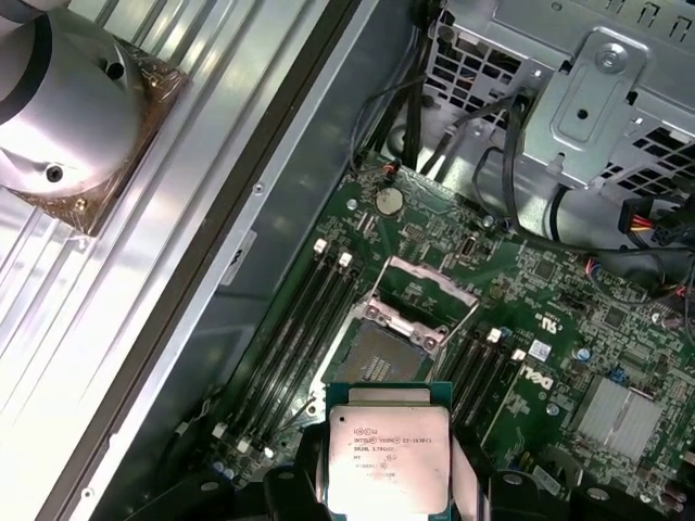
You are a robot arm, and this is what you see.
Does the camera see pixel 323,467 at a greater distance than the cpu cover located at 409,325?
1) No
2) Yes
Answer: 1)
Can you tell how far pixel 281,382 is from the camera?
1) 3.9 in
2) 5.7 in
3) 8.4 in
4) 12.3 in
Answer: 4)
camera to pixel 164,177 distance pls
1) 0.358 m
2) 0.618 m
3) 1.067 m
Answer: 1)
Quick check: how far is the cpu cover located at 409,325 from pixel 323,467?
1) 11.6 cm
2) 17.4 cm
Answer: 2)
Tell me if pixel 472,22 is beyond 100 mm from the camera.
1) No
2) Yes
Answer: 2)
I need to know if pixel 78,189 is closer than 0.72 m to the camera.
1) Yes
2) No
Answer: 1)
